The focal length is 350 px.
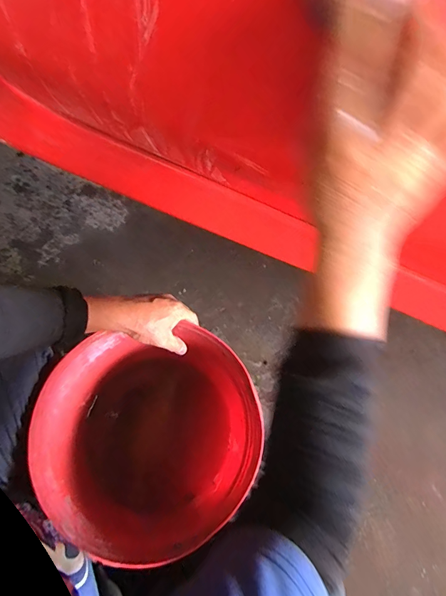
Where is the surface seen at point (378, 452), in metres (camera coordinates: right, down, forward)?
(0.374, 0.371, 0.839)

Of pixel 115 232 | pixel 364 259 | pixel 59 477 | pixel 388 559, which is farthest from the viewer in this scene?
pixel 115 232

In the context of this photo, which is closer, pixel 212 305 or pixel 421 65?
pixel 421 65

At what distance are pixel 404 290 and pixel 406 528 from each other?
0.606 metres

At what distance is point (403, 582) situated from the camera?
747mm

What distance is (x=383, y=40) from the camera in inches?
6.86

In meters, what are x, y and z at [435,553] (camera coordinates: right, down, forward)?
(0.471, 0.567, 0.776)

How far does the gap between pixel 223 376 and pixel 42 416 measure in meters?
0.327

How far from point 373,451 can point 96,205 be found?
3.135ft

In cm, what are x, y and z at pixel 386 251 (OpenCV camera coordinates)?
(12.0, -3.4, 25.6)

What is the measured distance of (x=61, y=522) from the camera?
1.384 ft

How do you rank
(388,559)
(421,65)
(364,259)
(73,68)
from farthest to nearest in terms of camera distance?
(388,559), (73,68), (364,259), (421,65)

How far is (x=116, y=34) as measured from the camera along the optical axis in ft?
0.919

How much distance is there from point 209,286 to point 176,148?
0.586m

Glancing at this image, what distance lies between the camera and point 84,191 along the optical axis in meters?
0.995

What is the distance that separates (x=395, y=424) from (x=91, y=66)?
37.03 inches

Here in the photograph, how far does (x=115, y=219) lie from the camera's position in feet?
3.179

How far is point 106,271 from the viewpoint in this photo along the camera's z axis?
3.013 ft

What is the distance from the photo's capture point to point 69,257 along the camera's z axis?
913mm

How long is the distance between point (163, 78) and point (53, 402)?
428 millimetres

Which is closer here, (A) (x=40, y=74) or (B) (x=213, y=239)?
(A) (x=40, y=74)

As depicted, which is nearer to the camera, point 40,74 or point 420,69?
point 420,69

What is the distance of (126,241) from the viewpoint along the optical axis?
953mm
